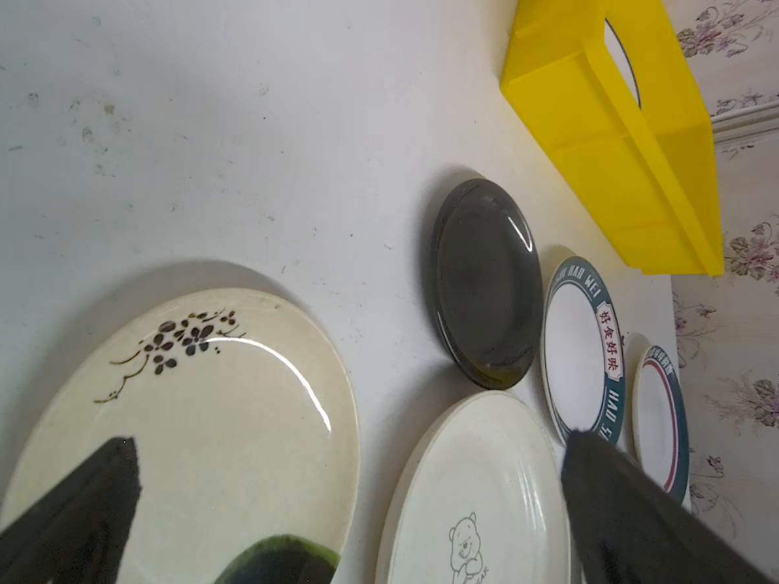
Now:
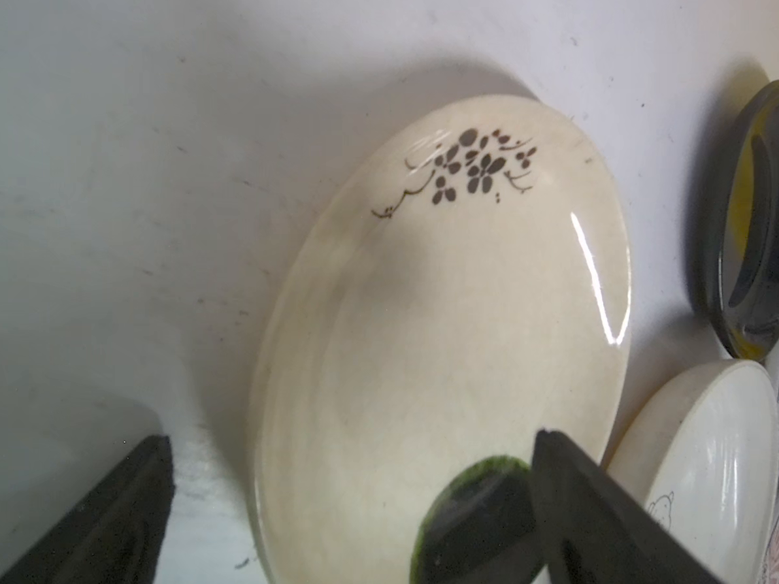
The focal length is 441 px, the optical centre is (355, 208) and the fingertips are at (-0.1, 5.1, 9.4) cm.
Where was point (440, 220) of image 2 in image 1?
[166, 383]
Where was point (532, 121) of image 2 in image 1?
[216, 300]
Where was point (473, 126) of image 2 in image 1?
[166, 320]
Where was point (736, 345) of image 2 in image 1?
[487, 379]
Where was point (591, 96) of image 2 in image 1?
[298, 248]
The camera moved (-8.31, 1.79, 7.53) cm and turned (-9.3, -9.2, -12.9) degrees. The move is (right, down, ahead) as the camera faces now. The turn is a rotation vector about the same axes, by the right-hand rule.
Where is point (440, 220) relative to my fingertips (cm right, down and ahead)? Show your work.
In image 1: (166, 383)
Lens distortion: small
Without the rotation = (166, 383) rotated by (9.3, 9.2, 12.9) degrees = (228, 264)
Shift in x = 228 − 440 = -212 px
Pixels from centre = 228 − 355 = -127 px
Depth = (focal length × move right − pixels from centre × move ahead) / shift = (441 × (-8.31) − (-127) × 7.53) / (-212) = (-3664.71 − (-956.31)) / (-212) = -2708.4 / (-212) = 12.8 cm
Right of the camera = (x − centre x) × depth / focal length = (440 − 355) × 12.8 / 441 = 2.5 cm
Down from the camera = (y − centre y) × depth / focal length = (220 − 208) × 12.8 / 441 = 0.3 cm
Offset = (right, down, depth) − fingertips = (2.5, 0.3, 12.8) − (-0.1, 5.1, 9.4) = (2.6, -4.8, 3.4) cm
Between the fingers? no
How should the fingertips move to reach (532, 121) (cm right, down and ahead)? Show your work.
In image 1: (216, 300)
Lens distortion: small
Without the rotation = (216, 300) rotated by (9.3, 9.2, 12.9) degrees = (284, 202)
Shift in x = 284 − 532 = -248 px
Pixels from centre = 284 − 355 = -71 px
Depth = (focal length × move right − pixels from centre × move ahead) / shift = (441 × (-8.31) − (-71) × 7.53) / (-248) = (-3664.71 − (-534.63)) / (-248) = -3130.08 / (-248) = 12.6 cm
Right of the camera ≈ 5.1 cm
Down from the camera ≈ -2.3 cm
Offset = (right, down, depth) − fingertips = (5.1, -2.3, 12.6) − (-0.1, 5.1, 9.4) = (5.2, -7.4, 3.2) cm
Between the fingers? no
